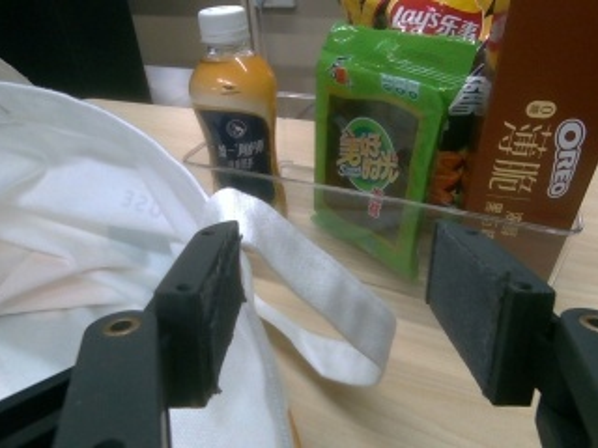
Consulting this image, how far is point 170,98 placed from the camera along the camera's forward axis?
8.171 feet

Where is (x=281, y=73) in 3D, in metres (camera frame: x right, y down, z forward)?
(-0.073, -0.620, 1.673)

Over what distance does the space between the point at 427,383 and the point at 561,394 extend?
0.587ft

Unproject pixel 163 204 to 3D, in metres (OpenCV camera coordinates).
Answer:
(-0.063, -0.009, 0.188)

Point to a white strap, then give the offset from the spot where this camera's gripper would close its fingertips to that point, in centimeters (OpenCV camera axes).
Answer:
(324,280), offset (0.0, 1.3, 2.5)

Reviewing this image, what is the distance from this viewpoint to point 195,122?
0.560m

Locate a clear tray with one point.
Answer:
(387, 211)

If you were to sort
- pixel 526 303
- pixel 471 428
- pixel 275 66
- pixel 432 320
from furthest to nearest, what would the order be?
pixel 275 66 > pixel 432 320 > pixel 471 428 > pixel 526 303

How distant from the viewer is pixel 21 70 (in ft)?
4.031

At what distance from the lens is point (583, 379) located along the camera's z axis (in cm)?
5.6

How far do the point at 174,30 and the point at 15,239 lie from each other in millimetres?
1730

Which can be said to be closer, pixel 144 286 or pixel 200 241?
pixel 200 241

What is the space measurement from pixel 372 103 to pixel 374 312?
0.475 ft

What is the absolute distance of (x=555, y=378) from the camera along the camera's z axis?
66 millimetres

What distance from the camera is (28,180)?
25.9 cm

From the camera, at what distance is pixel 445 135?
9.88 inches

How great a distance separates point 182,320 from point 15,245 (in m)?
0.271

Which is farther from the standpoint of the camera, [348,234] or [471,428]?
[348,234]

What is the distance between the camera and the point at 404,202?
0.793 feet
